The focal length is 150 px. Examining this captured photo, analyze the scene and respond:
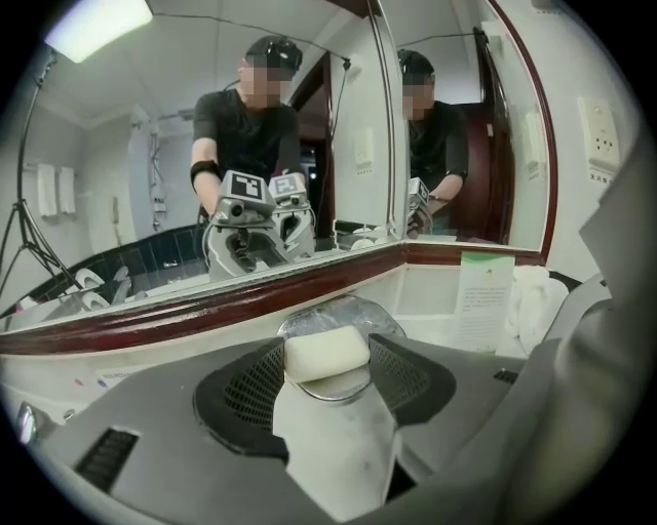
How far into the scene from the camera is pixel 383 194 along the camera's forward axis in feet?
1.785

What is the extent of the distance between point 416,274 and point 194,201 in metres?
2.331

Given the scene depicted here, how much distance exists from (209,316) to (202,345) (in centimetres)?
3.2

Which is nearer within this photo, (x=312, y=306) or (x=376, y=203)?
(x=312, y=306)

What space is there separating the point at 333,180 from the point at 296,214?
567 millimetres

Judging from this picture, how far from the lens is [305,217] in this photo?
0.327 meters

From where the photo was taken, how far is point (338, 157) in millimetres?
693

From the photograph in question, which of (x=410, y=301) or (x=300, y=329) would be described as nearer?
(x=300, y=329)

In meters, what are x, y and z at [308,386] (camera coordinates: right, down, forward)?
(-0.012, 0.086, 0.089)

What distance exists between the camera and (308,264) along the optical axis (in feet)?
0.480

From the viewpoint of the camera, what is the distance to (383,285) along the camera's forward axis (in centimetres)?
20.4

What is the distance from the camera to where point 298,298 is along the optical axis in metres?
0.138

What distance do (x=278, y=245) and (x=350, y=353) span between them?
18.2cm

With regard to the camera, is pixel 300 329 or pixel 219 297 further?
pixel 300 329

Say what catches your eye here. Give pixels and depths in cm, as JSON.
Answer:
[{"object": "bar", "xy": [326, 353], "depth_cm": 11.0}]

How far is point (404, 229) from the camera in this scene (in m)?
0.206

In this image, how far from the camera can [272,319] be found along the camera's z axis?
129 mm

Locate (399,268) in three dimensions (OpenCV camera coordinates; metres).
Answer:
(0.108, 0.011, 0.211)
